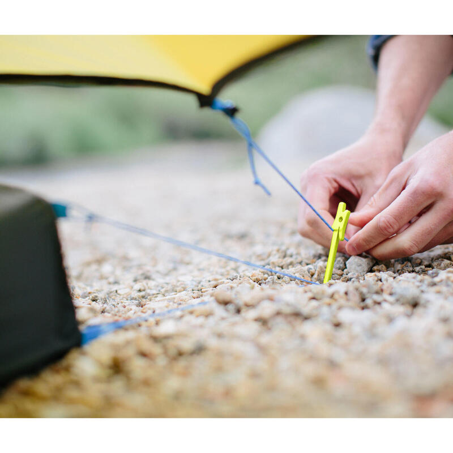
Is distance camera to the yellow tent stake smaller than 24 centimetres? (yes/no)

no

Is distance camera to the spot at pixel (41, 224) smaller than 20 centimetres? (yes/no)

no

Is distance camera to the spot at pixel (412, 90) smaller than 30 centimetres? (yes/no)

no

